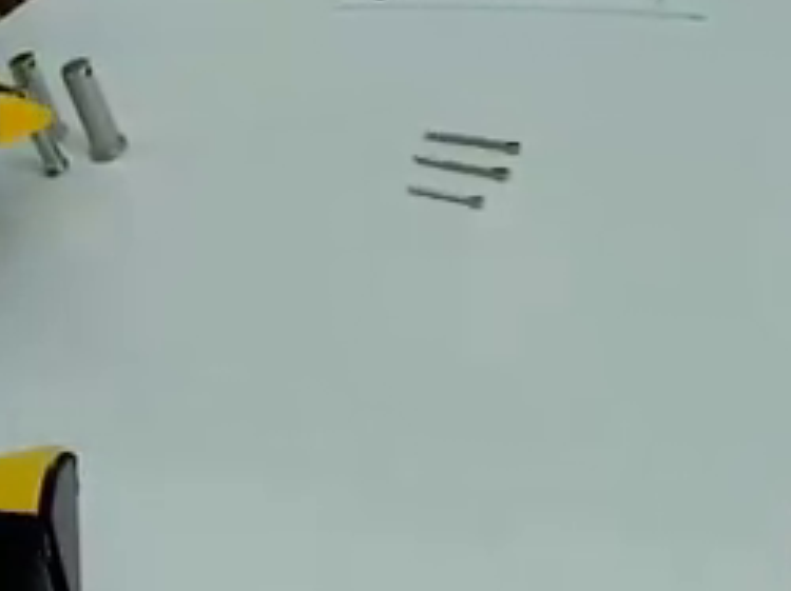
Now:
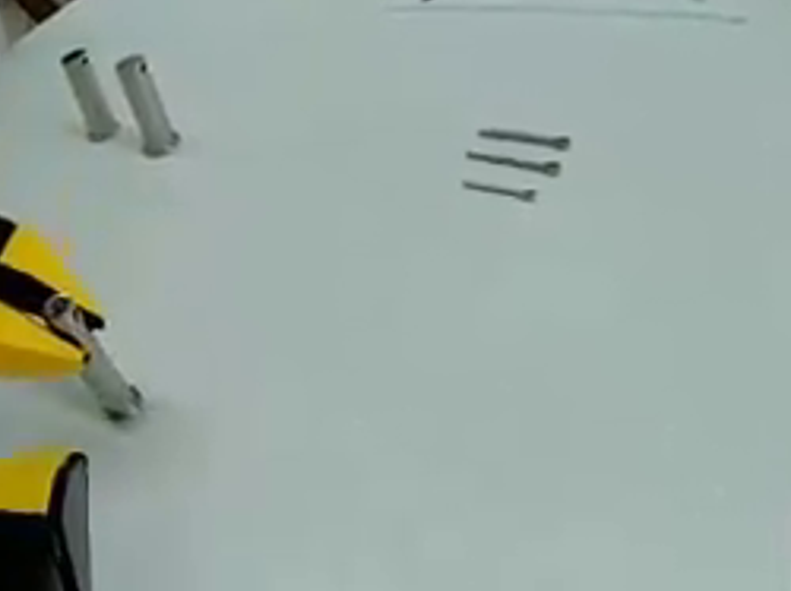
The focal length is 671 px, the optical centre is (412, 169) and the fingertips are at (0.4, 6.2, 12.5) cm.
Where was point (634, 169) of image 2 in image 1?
[591, 170]
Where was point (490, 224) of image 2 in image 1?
[442, 229]
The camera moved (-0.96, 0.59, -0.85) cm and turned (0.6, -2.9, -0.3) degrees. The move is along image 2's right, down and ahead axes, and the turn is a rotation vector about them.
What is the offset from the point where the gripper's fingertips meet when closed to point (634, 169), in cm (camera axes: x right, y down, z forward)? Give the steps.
Same point in image 1: (591, 170)
Lens distortion: too large to triangulate
Estimated depth ≈ 33.4 cm
Right of the camera ≈ 11.5 cm
Down from the camera ≈ 0.0 cm
Offset = (right, down, depth) − fingertips = (11.5, 0.0, 33.4) − (0.4, 6.2, 12.5) = (11.1, -6.2, 20.9) cm
Between the fingers? no
